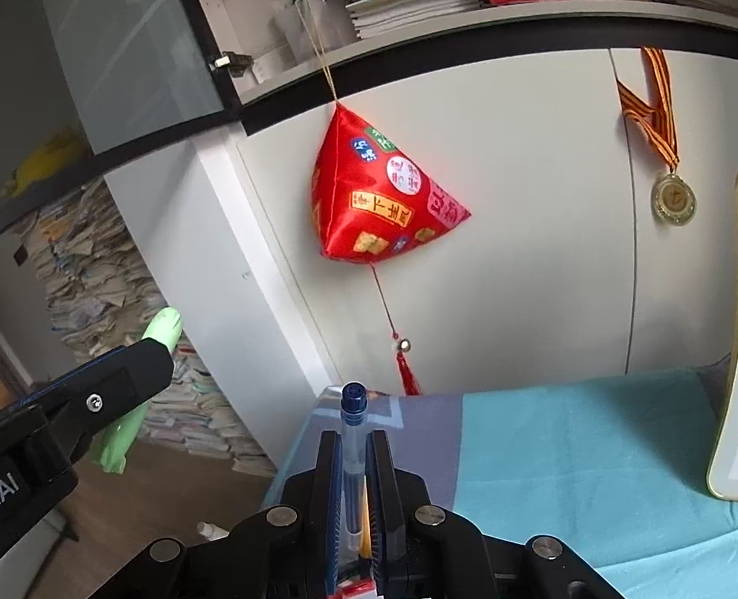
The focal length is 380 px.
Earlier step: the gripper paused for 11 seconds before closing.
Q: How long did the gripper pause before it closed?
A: It paused for 11 seconds before closing.
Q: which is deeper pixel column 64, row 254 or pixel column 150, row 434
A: Pixel column 150, row 434 is deeper.
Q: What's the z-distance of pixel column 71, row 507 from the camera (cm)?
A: It's 104.1 cm away.
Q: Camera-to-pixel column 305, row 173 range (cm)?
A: That's 50.9 cm.
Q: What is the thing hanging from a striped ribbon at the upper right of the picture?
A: It is a gold-coloured medal.
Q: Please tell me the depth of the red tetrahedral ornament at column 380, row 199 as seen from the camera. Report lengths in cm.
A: The camera is 37.9 cm from the red tetrahedral ornament at column 380, row 199.
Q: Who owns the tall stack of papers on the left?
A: I can't tell from the photo who owns the papers.
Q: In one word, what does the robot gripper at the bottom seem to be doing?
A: Grasping
